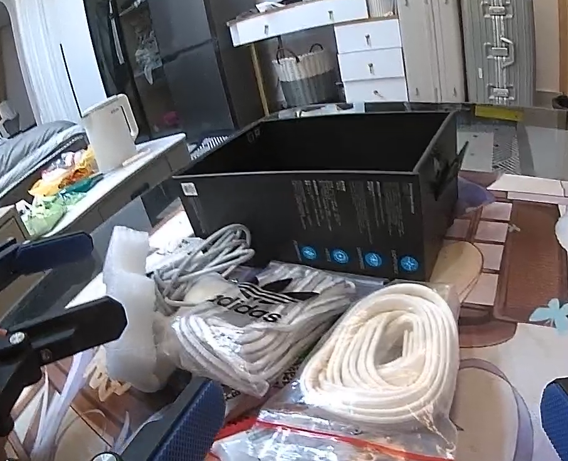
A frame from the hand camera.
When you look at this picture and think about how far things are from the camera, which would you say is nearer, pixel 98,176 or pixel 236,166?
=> Pixel 236,166.
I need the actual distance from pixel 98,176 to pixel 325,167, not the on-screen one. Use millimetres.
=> Approx. 1063 mm.
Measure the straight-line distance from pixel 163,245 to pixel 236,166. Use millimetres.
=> Approx. 103 mm.
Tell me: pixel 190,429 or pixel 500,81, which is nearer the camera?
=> Pixel 190,429.
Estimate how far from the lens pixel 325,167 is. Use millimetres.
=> Approx. 342 mm.
